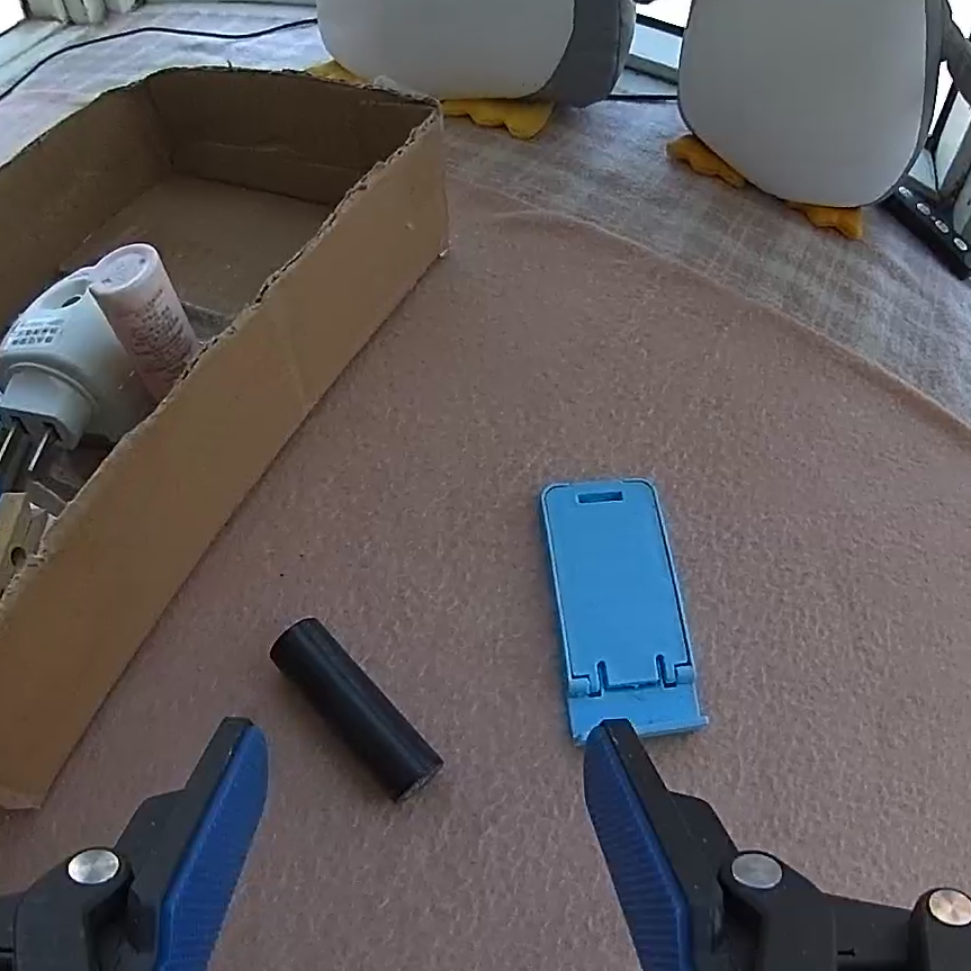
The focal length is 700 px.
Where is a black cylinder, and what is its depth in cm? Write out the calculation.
Location: (359, 709)
Edges: (285, 630), (423, 786)
Size in the image = sqrt((423 - 285)**2 + (786 - 630)**2) = 208 px
Real size ~ 5.3 cm
Distance from the camera = focal length * real size / size in the image = 700 * 5.3 / 208 = 17.8 cm
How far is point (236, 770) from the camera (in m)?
0.100
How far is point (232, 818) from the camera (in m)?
0.096
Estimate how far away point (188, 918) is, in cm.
7.4
